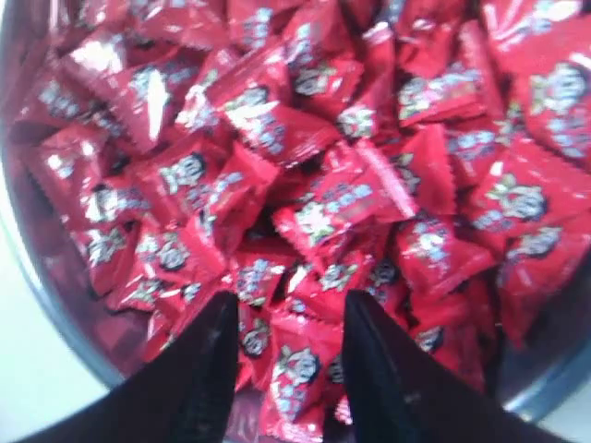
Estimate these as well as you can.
1. Sideways move to line up with the steel bowl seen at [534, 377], please. Report lengths in inches.
2.7 in to the right, more or less.
2. What's the vertical misalignment between the gripper heading and the steel bowl, seen in the wrist cam, in inches?
Estimate: 0.7 in down.
